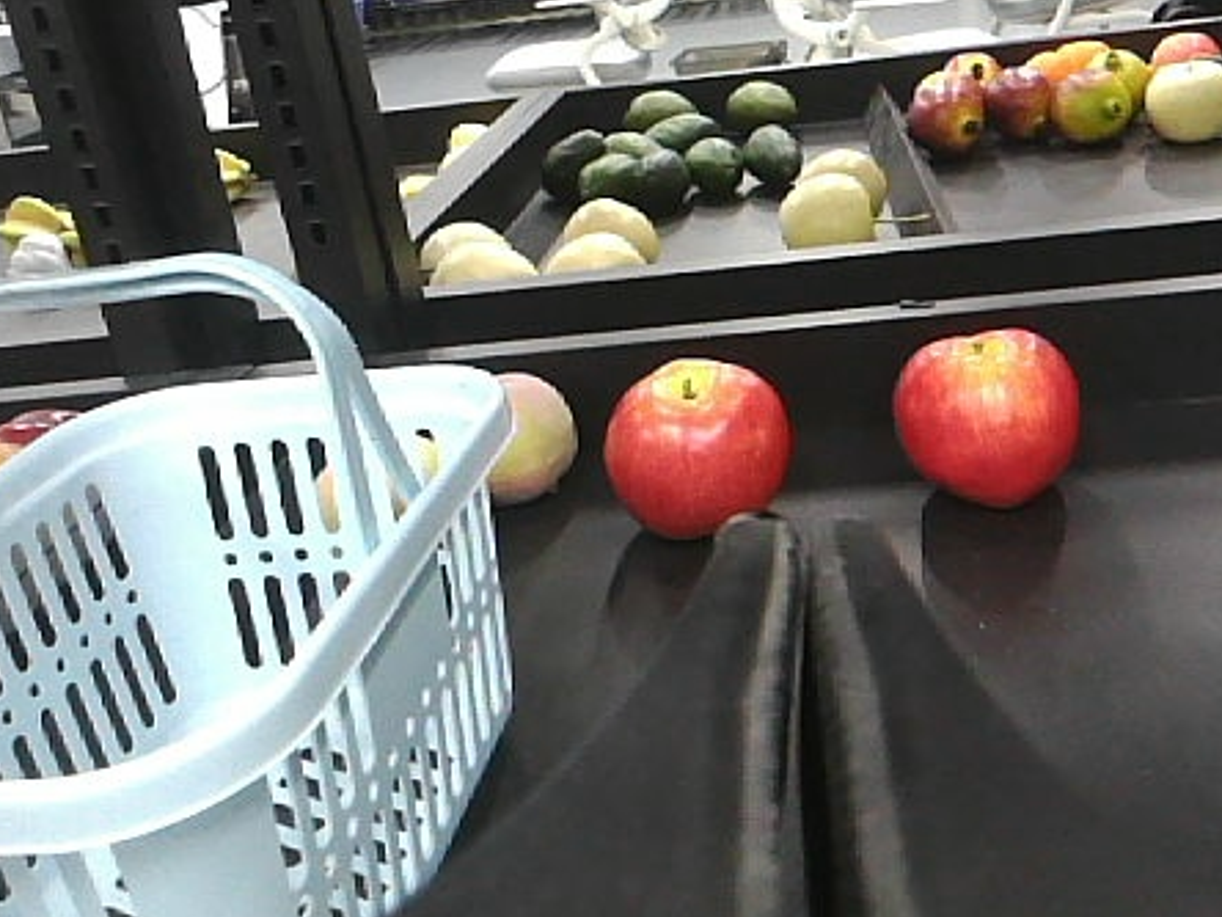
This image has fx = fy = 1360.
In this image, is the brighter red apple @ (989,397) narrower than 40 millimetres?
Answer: Nope.
